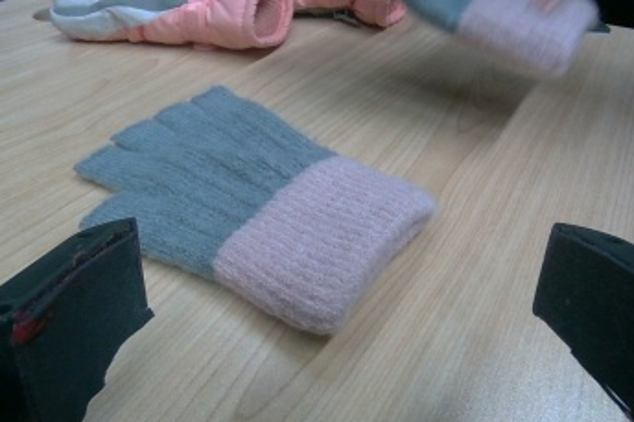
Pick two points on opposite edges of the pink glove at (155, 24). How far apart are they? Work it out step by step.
Actual size ~ 18.7 cm
Endpoints: (54, 24), (288, 24)
Size in pixels = 288 - 54 = 234 px
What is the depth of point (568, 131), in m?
0.225
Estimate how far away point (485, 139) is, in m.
0.221
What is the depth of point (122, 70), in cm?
28.9
